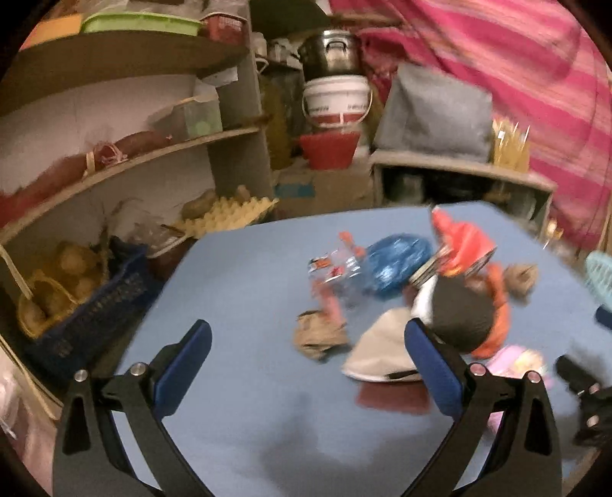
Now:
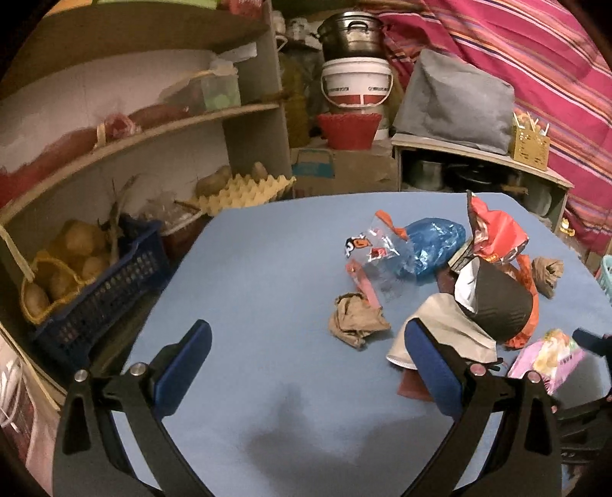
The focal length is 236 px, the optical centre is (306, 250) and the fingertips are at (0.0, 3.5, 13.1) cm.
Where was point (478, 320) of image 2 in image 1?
[438, 332]
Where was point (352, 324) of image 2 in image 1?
[310, 338]
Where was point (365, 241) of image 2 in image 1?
[327, 261]
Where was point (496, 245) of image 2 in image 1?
[460, 257]
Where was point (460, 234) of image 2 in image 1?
[426, 248]
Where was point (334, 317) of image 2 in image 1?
[296, 332]
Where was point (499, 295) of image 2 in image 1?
[458, 307]
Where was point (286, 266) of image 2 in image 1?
[259, 286]
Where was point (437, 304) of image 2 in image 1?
[393, 318]
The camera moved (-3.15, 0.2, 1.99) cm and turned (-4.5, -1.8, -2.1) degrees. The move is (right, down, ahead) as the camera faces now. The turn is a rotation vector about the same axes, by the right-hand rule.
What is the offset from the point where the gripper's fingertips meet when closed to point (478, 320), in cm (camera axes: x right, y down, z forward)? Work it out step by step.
In image 1: (438, 332)
Lens distortion: too large to triangulate
Depth by eye ≈ 14.7 cm
Right of the camera ≈ 13.9 cm
Down from the camera ≈ 5.7 cm
From the fingertips = (right, down, depth) - fingertips = (13.9, 5.7, 14.7) - (0.0, 3.5, 13.1) = (13.9, 2.2, 1.6) cm
Between the fingers? no
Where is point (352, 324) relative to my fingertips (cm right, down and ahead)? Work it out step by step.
In image 1: (310, 338)
Lens distortion: small
Corrected for the turn = (310, 338) rotated by (4.5, 1.8, 2.1) degrees = (314, 318)
Disparity in x = 314 - 352 = -38 px
Pixels from centre = 314 - 306 = 8 px
Depth = (focal length × move right - pixels from centre × move ahead) / disparity = (236 × (-3.15) - 8 × 1.99) / (-38) = (-743.4 - 15.92) / (-38) = -759.32 / (-38) = 20.0 cm
Right of the camera ≈ 4.1 cm
Down from the camera ≈ 6.5 cm
From the fingertips = (right, down, depth) - fingertips = (4.1, 6.5, 20.0) - (0.0, 3.5, 13.1) = (4.1, 3.0, 6.9) cm
Between the fingers? no
